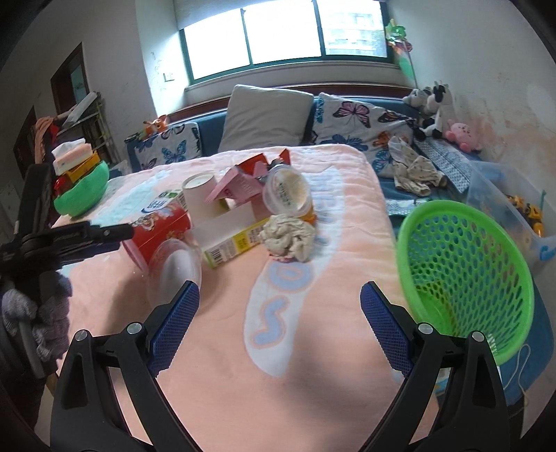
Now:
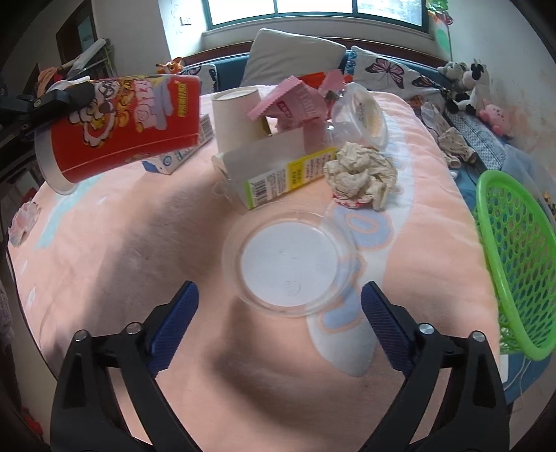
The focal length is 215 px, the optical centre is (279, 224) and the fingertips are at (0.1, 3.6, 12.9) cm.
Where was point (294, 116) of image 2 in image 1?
[238, 197]
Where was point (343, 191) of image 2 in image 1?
[273, 251]
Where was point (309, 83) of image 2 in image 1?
[246, 170]
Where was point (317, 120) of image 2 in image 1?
[259, 195]
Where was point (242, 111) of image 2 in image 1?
[203, 196]
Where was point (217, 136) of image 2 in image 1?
[189, 212]
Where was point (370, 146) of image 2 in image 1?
[289, 215]
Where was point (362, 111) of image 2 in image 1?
[283, 189]
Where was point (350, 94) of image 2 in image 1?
[271, 178]
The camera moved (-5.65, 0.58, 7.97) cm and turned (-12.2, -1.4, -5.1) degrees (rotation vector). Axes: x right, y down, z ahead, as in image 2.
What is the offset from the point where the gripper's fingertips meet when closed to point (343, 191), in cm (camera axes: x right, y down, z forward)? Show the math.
In image 1: (273, 251)
Lens distortion: small
Without the rotation = (273, 251) rotated by (12.2, 1.4, 5.1) degrees = (278, 205)
Disparity in x = 278 - 343 = -65 px
Pixels from centre = 278 - 279 = -1 px
Depth = (focal length × move right - pixels from centre × move ahead) / disparity = (215 × (-5.65) - (-1) × 7.97) / (-65) = (-1214.75 - (-7.97)) / (-65) = -1206.78 / (-65) = 18.6 cm
Right of the camera ≈ 5.7 cm
Down from the camera ≈ -2.9 cm
Offset = (right, down, depth) - fingertips = (5.7, -2.9, 18.6) - (0.1, 3.6, 12.9) = (5.6, -6.5, 5.7) cm
Would closing now pinch that exact spot? no
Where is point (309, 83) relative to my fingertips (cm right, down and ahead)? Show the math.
In image 1: (246, 170)
Lens distortion: too large to triangulate
Depth ≈ 20.0 cm
Right of the camera ≈ 3.3 cm
Down from the camera ≈ -15.6 cm
Offset = (right, down, depth) - fingertips = (3.3, -15.6, 20.0) - (0.1, 3.6, 12.9) = (3.2, -19.2, 7.1) cm
Would closing now pinch that exact spot? no
